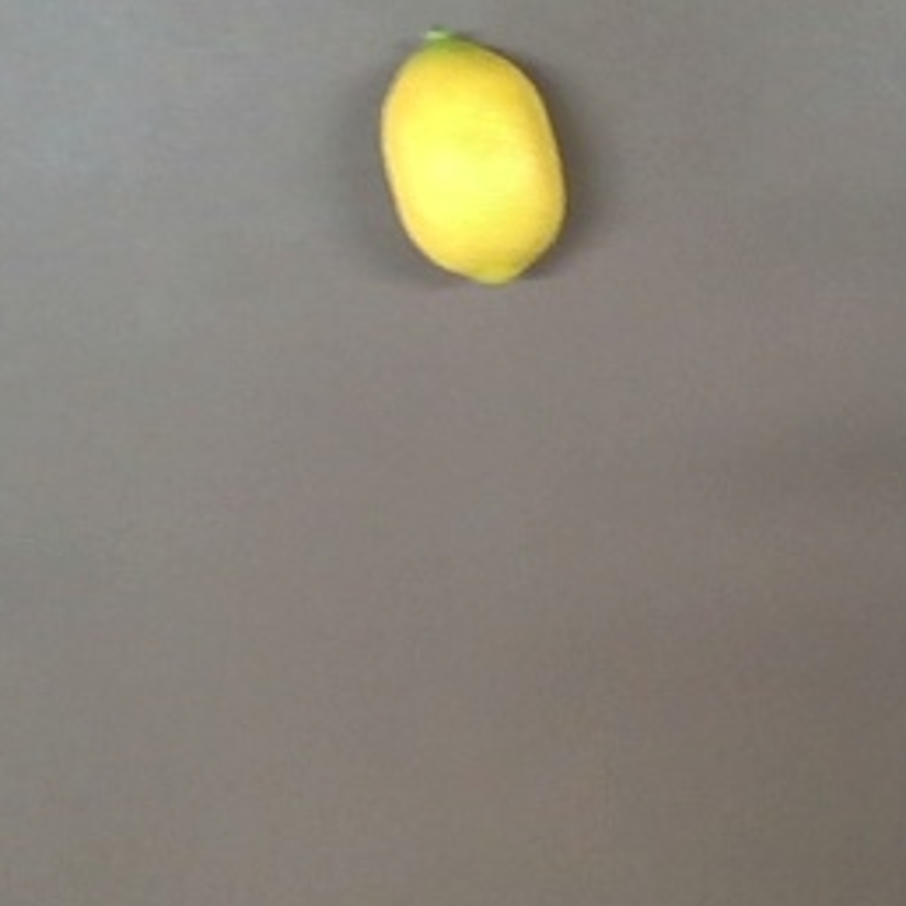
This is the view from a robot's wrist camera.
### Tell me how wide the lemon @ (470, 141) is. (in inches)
~2.4 inches.

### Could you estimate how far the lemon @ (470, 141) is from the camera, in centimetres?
~47.2 centimetres.

